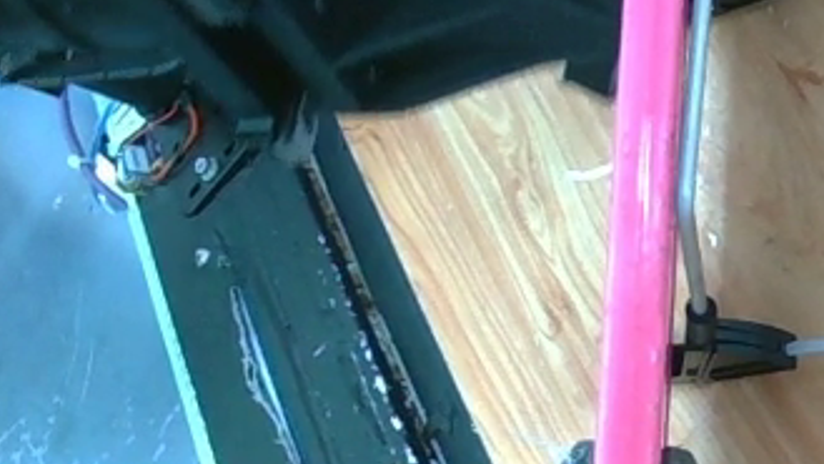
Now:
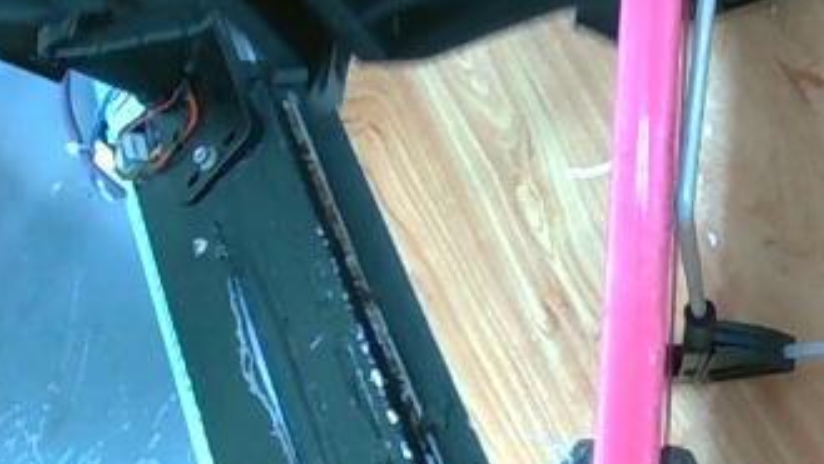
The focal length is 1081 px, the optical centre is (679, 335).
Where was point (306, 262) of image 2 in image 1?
[308, 270]
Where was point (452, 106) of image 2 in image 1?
[451, 113]
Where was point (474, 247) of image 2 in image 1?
[475, 252]
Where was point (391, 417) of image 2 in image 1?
[396, 423]
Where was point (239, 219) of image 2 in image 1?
[240, 229]
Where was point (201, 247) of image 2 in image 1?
[203, 257]
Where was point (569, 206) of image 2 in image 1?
[570, 209]
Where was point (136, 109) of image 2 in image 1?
[136, 121]
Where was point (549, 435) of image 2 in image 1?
[552, 437]
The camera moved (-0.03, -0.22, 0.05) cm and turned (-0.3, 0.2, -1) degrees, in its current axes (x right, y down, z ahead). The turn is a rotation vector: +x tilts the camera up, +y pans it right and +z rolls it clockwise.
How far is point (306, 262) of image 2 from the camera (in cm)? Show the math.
Same point in image 1: (308, 270)
Lens distortion: small
Corrected for the turn = (308, 270) rotated by (0.3, -0.2, 1) degrees = (305, 258)
Parallax in y = 258 − 262 = -4 px, too small to triangulate
Depth ≈ 55.4 cm
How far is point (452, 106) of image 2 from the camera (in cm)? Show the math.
Same point in image 1: (451, 113)
Lens distortion: small
Corrected for the turn = (451, 113) rotated by (0.3, -0.2, 1) degrees = (451, 103)
Parallax in y = 103 − 106 = -3 px, too small to triangulate
Depth ≈ 52.2 cm
